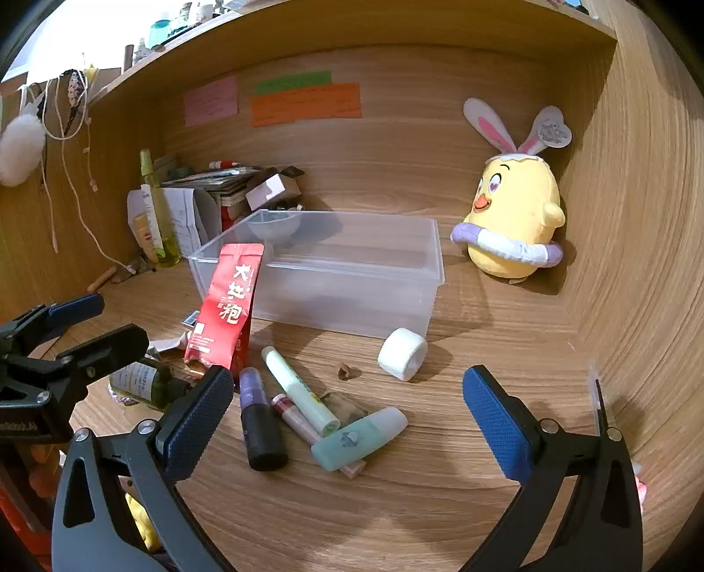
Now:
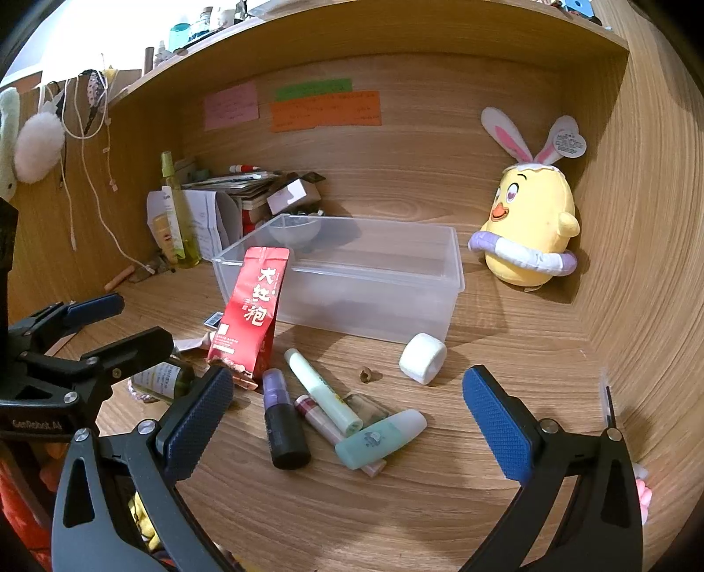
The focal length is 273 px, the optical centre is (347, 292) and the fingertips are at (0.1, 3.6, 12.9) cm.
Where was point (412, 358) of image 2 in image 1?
[390, 354]
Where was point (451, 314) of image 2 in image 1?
[432, 308]
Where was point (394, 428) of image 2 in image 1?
[373, 427]
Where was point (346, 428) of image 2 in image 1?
[323, 428]
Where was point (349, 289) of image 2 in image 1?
[327, 284]
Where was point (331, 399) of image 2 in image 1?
[307, 398]
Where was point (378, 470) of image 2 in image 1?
[357, 471]
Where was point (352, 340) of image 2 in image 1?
[331, 336]
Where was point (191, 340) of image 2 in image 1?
[170, 340]
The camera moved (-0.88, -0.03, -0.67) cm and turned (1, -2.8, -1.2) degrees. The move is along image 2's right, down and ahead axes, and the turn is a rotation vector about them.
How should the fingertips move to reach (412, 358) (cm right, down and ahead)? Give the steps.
Same point in image 1: (390, 354)
Lens distortion: small
With the camera's turn undone = (390, 354) rotated by (-1, 2.8, 1.2) degrees = (403, 361)
Shift in x = 403 - 412 = -9 px, too small to triangulate
Estimated depth ≈ 21.2 cm
Right of the camera ≈ 5.3 cm
Down from the camera ≈ 5.4 cm
From the fingertips = (right, down, depth) - fingertips = (5.3, 5.4, 21.2) - (0.1, 3.6, 12.9) = (5.2, 1.8, 8.3) cm
Is that point where the fingertips would close? no
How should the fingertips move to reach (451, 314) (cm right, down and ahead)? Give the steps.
Same point in image 1: (432, 308)
Lens distortion: small
With the camera's turn undone = (432, 308) rotated by (-1, 2.8, 1.2) degrees = (447, 315)
Shift in x = 447 - 451 = -4 px, too small to triangulate
Estimated depth ≈ 23.0 cm
Right of the camera ≈ 9.3 cm
Down from the camera ≈ 2.0 cm
From the fingertips = (right, down, depth) - fingertips = (9.3, 2.0, 23.0) - (0.1, 3.6, 12.9) = (9.2, -1.6, 10.1) cm
Is that point where the fingertips would close? no
